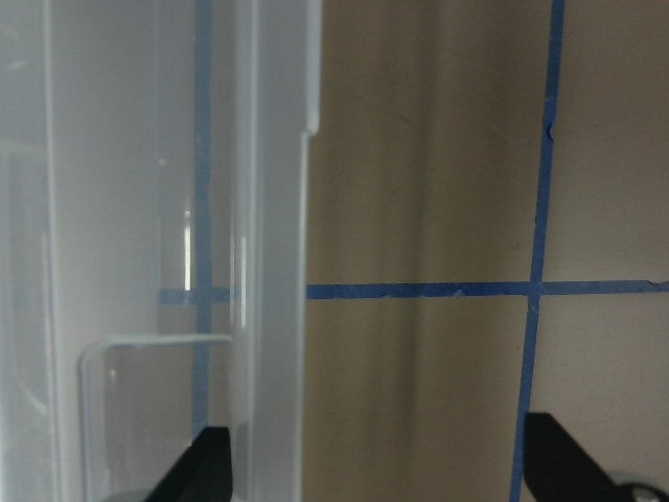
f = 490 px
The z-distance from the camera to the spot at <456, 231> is 33.9 centimeters.
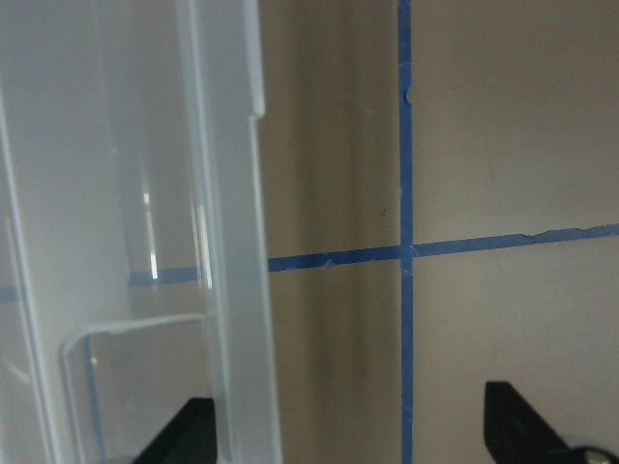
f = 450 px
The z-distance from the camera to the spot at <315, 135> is 31.0 centimeters.
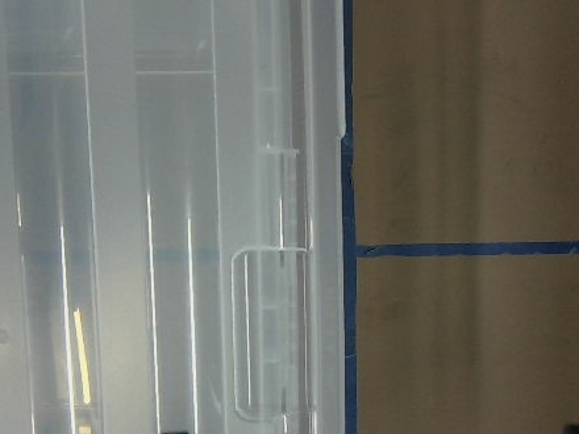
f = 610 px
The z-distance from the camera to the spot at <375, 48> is 46.1 centimeters.
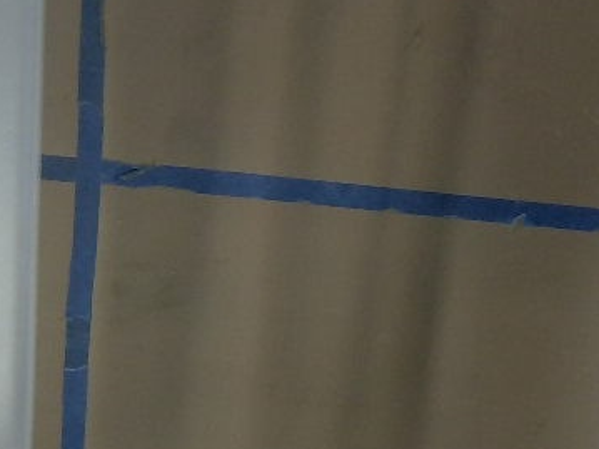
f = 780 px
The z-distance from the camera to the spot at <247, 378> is 32.8 centimeters.
